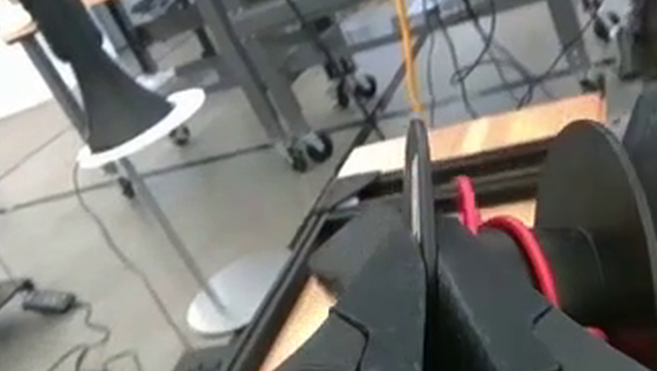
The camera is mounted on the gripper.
[request] Tell me if the point at (266, 5) is beyond 4 metres from the camera.
[reply] no
[request] How far is the point at (323, 122) from me, looking through this camera? Give it in meters.
[reply] 3.05 metres
[request] Guess how far the point at (165, 179) is from the lens. Give it in meters.
[reply] 3.40 metres
[request] What's the distance from my viewpoint to the point at (447, 337)? Give it in meters.
[reply] 0.08 metres
[request] Give an estimate of the distance between the point at (457, 305) and the point at (252, 244). Give it in meters.
[reply] 2.34 metres
[request] Say whether the point at (167, 35) is located less than 2.1 metres from the camera that shot this.
[reply] no
[request] Could you estimate how far the point at (457, 305) is from the camera? Give it in meters.
[reply] 0.08 metres
